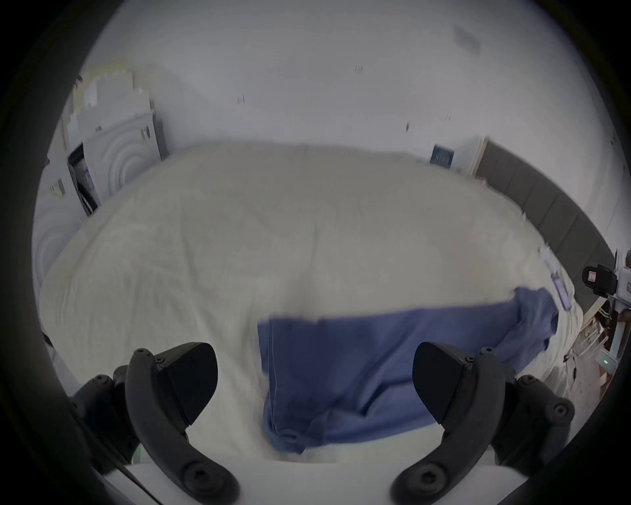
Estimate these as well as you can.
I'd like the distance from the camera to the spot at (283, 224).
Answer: Close to 362 mm.
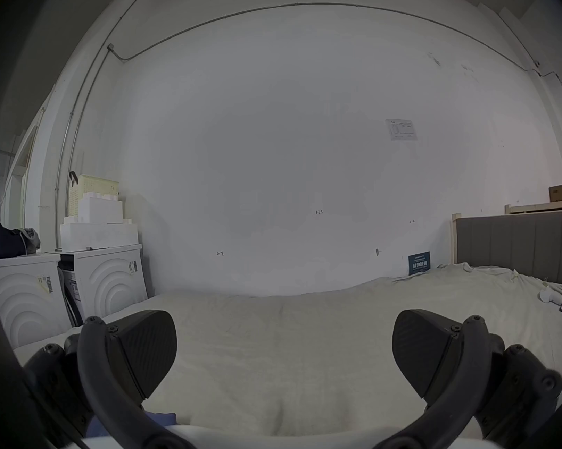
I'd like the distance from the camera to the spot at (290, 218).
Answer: Close to 1175 mm.
